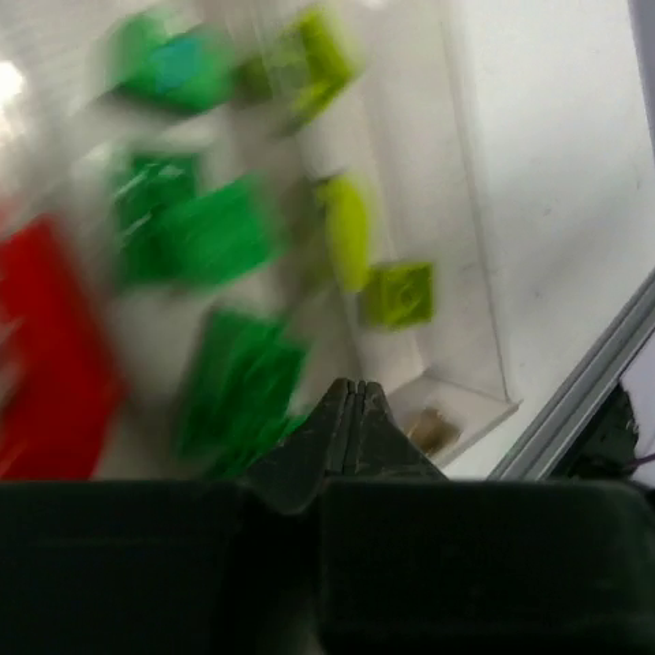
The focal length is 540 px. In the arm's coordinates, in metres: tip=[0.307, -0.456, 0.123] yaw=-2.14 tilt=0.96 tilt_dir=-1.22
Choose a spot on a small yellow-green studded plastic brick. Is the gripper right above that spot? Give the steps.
Small yellow-green studded plastic brick: at (397, 296)
Going straight down, the gripper lands at: (238, 351)
Offset right in the picture ≈ 0.086 m
Offset up in the picture ≈ 0.014 m
Picture right, in the arm's axes = (cos(yaw), sin(yaw)) = (cos(-2.14), sin(-2.14)) = (-0.539, -0.842)
Picture up, in the arm's axes = (-sin(yaw), cos(yaw)) = (0.842, -0.539)
Move = offset right × picture right + offset up × picture up = 0.086 × (-0.539, -0.842) + 0.014 × (0.842, -0.539) = (-0.035, -0.080) m
New position = tip + move = (0.307, -0.456) + (-0.035, -0.080) = (0.272, -0.536) m
Length of the move = √((-0.035)² + (-0.080)²) = 0.087 m
Lined up (within 0.02 m)? 0.087 ≥ 0.02, so no
